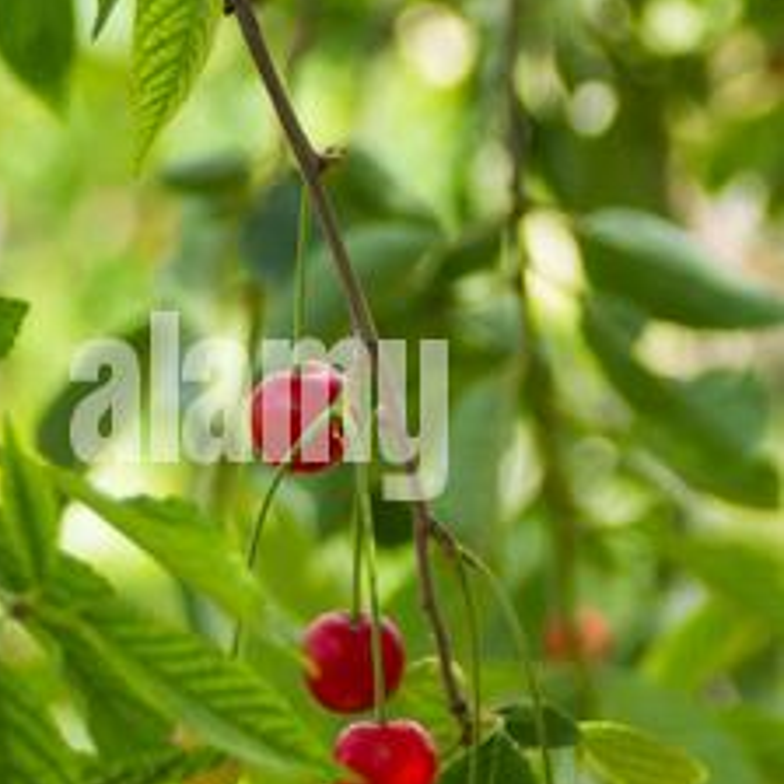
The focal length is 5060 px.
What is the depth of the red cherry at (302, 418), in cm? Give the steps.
Edge pixels: (298, 366), (298, 473)
True span: about 2.0 cm
Span in pixels = 473 - 366 = 107 px
Depth = focal length * true span / span in pixels = 5060 * 2.0 / 107 = 94.6 cm
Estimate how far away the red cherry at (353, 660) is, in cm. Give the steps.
Edge pixels: (304, 664), (406, 664)
True span: about 1.9 cm
Span in pixels = 406 - 304 = 102 px
Depth = focal length * true span / span in pixels = 5060 * 1.9 / 102 = 94.3 cm
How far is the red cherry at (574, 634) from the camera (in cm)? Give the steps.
Edge pixels: (544, 636), (612, 636)
True span: about 2.0 cm
Span in pixels = 612 - 544 = 68 px
Depth = focal length * true span / span in pixels = 5060 * 2.0 / 68 = 148.8 cm
